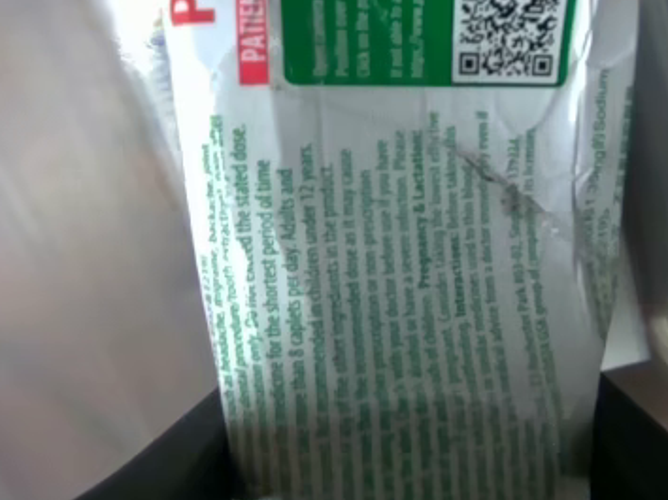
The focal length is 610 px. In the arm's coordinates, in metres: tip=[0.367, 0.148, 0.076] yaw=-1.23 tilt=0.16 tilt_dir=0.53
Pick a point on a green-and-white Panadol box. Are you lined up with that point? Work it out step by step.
Green-and-white Panadol box: pixel (408, 319)
Spot straight below the gripper: (417, 410)
Error right in the image: about 0.000 m
Error up in the image: about 0.026 m
Image right, in the arm's axes = (cos(yaw), sin(yaw)) = (cos(-1.23), sin(-1.23)) = (0.334, -0.942)
Image up, in the arm's axes = (-sin(yaw), cos(yaw)) = (0.942, 0.334)
Move = error right * image right + error up * image up = 0.000 * (0.334, -0.942) + 0.026 * (0.942, 0.334) = (0.024, 0.009) m
New position = tip + move = (0.367, 0.148) + (0.024, 0.009) = (0.391, 0.157) m
Length of the move = sqrt(0.024^2 + 0.009^2) = 0.026 m
Lined up (within 0.02 m)? 0.026 >= 0.02, so no
